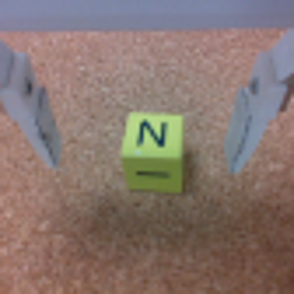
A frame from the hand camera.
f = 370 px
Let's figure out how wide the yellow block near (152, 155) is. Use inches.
1.3 inches

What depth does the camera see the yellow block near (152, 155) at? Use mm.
208 millimeters

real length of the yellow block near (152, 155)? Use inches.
1.9 inches

